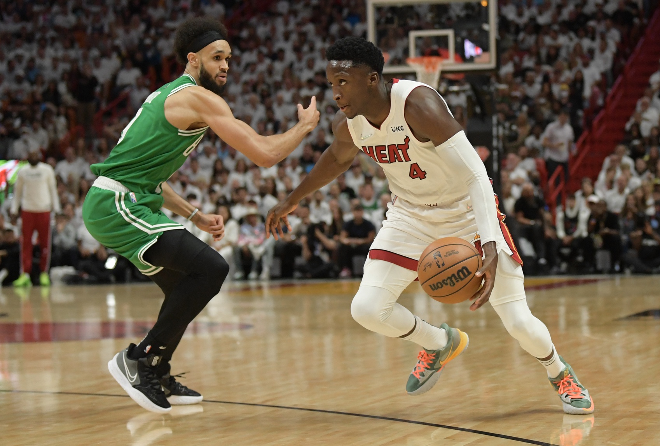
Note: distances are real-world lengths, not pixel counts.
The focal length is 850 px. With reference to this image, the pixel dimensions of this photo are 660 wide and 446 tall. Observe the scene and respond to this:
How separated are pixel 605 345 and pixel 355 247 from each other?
7.82 meters

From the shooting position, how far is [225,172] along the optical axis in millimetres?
16484

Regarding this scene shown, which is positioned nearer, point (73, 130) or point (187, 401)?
point (187, 401)

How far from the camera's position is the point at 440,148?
161 inches

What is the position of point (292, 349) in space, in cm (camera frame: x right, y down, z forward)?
(-30, 99, 659)

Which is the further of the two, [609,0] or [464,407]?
[609,0]

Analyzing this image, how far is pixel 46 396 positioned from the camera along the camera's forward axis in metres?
4.97

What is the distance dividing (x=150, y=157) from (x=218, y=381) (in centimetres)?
161

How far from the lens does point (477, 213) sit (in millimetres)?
4066

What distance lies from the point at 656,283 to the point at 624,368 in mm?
6554

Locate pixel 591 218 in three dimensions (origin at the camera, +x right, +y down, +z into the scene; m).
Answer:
(4.24, -0.07, 13.70)

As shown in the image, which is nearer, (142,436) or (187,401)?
(142,436)

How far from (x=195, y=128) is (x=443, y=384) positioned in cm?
211

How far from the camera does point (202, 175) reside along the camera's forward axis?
17.1 meters

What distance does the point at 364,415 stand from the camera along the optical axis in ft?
14.1

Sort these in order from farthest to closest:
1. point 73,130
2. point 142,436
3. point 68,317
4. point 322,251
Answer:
point 73,130
point 322,251
point 68,317
point 142,436

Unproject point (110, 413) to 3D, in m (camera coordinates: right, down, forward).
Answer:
(-1.17, 1.02, 4.52)

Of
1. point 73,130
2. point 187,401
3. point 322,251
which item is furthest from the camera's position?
point 73,130

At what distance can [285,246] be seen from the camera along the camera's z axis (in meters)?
14.6

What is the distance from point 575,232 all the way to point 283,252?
4.94 metres

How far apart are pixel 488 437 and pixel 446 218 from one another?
1.20 meters

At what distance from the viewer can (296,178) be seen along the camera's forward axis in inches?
631

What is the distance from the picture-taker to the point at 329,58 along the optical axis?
4242mm
